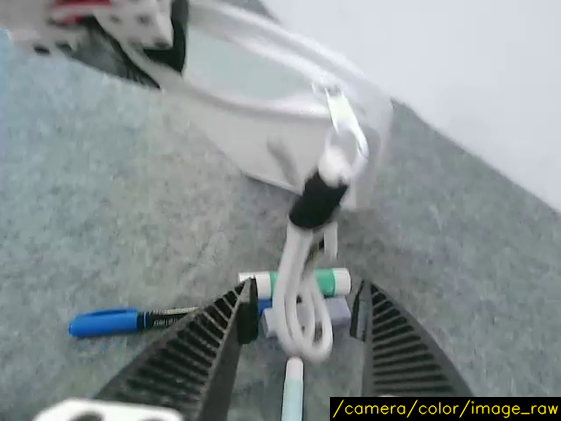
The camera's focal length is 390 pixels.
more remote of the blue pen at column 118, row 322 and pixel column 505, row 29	pixel column 505, row 29
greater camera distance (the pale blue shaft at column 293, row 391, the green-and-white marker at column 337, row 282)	the green-and-white marker
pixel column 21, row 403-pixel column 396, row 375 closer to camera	pixel column 396, row 375
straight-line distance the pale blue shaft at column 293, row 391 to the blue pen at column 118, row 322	0.11 m
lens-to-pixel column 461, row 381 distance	0.08 m
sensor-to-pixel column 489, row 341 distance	0.28 m
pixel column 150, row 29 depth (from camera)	0.15 m
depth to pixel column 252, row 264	0.29 m
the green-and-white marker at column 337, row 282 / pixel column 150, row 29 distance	0.20 m
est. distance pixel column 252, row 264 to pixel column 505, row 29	0.31 m
